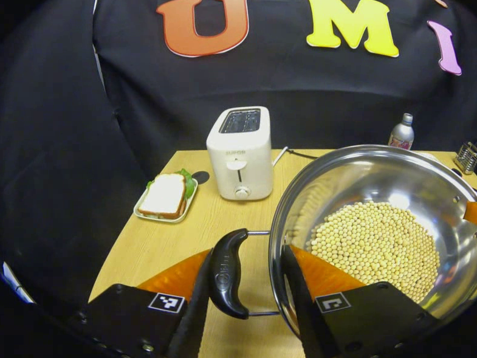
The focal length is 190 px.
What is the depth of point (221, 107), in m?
0.585
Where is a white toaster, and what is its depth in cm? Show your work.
Pixel: (240, 155)
Edges: (210, 156), (271, 151)
Apparent size = √((271 − 210)² + (156 − 151)²) = 61 px
Real size ≈ 11.2 cm
Depth = focal length × real size / apparent size = 190 × 11.2 / 61 = 34.9 cm
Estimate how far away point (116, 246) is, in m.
0.302
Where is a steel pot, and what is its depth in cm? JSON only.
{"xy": [403, 183], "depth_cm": 20.0}
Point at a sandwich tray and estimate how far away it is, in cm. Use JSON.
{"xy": [166, 196], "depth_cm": 38.0}
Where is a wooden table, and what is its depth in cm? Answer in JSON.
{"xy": [160, 244], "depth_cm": 32.0}
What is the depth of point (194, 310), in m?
0.063
